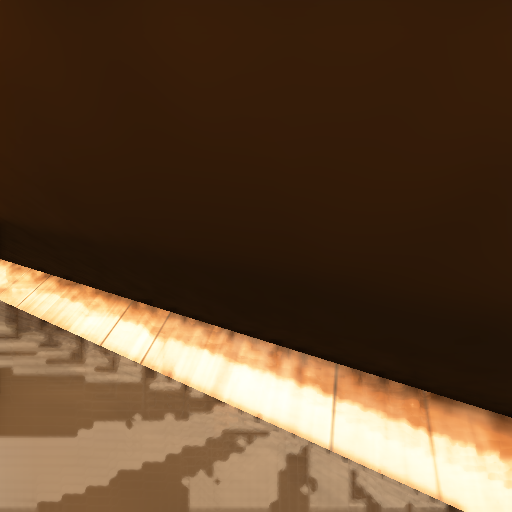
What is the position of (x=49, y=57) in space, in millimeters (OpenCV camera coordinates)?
(-83, -80, 75)

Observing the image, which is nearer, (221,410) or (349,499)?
(349,499)

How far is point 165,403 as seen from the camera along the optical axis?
187 millimetres

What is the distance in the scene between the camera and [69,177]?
13.8cm

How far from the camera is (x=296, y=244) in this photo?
11.8 centimetres

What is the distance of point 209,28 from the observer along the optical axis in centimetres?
5.4

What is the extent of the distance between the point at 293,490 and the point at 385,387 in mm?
290

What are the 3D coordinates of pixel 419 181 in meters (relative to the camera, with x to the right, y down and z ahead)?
(0.060, -0.027, 0.069)

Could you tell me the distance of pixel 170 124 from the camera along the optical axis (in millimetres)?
81

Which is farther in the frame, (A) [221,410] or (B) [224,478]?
(A) [221,410]

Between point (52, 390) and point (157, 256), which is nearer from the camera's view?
point (52, 390)

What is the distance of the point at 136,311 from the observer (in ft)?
1.603

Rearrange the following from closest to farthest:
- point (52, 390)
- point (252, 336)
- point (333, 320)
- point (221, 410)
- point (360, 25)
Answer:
point (360, 25), point (52, 390), point (333, 320), point (221, 410), point (252, 336)

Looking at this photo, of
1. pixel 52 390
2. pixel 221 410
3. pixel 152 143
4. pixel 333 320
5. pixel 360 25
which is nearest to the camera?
pixel 360 25

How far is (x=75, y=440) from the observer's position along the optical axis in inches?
3.16

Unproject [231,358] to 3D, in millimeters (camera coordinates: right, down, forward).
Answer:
(-50, 209, 381)

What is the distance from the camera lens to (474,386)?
0.711ft

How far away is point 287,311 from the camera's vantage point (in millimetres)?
215

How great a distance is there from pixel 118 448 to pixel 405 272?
6.73 inches

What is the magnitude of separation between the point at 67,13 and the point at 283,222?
0.109 m

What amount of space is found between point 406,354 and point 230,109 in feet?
0.900

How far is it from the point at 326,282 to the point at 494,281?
82 mm

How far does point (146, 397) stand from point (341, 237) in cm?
22.8
